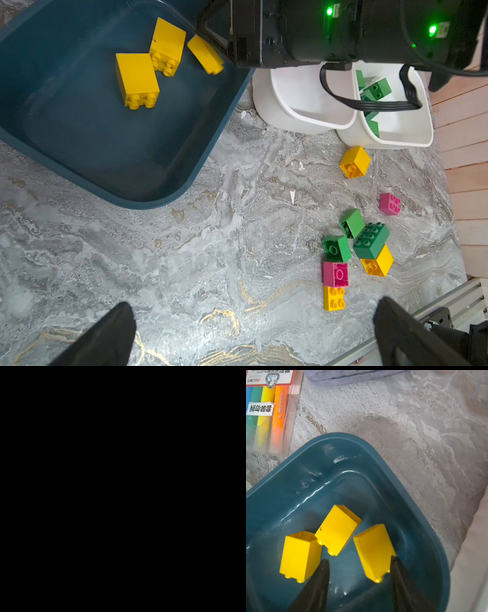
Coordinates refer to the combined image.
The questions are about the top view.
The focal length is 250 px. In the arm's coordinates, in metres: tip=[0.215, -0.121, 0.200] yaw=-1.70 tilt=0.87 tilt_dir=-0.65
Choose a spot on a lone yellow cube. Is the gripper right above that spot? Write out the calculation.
Lone yellow cube: pixel (354, 162)
Going straight down, the gripper lands at: (155, 271)
Gap right in the image ≈ 0.295 m
Gap up in the image ≈ 0.145 m
Image right, in the arm's axes = (cos(yaw), sin(yaw)) = (cos(-1.70), sin(-1.70)) = (-0.129, -0.992)
Image up, in the arm's axes = (-sin(yaw), cos(yaw)) = (0.992, -0.129)
Move = gap right * image right + gap up * image up = 0.295 * (-0.129, -0.992) + 0.145 * (0.992, -0.129) = (0.106, -0.311) m
New position = tip + move = (0.215, -0.121) + (0.106, -0.311) = (0.321, -0.432) m
Distance to move = sqrt(0.106^2 + (-0.311)^2) = 0.329 m
Lined up (within 0.02 m)? 0.329 >= 0.02, so no
